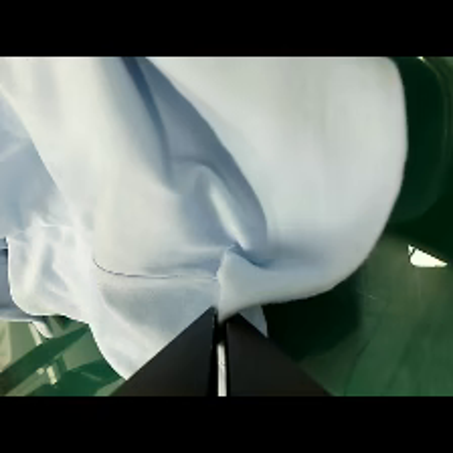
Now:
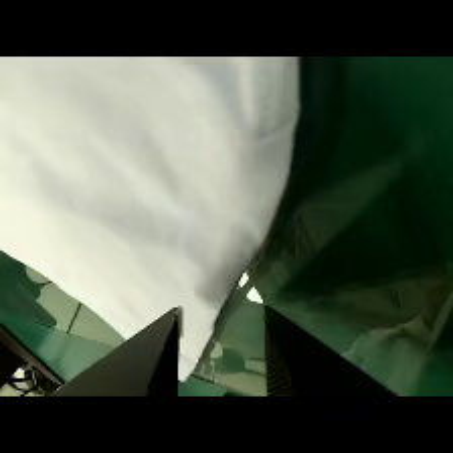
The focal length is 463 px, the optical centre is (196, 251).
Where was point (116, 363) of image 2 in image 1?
on the gripper
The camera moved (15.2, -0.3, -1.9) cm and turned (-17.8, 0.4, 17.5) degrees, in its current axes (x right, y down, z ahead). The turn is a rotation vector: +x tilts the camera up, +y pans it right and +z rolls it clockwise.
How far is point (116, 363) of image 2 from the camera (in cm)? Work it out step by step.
In image 1: it moves with the camera, so can't triangulate
Depth by eye ≈ 11.9 cm
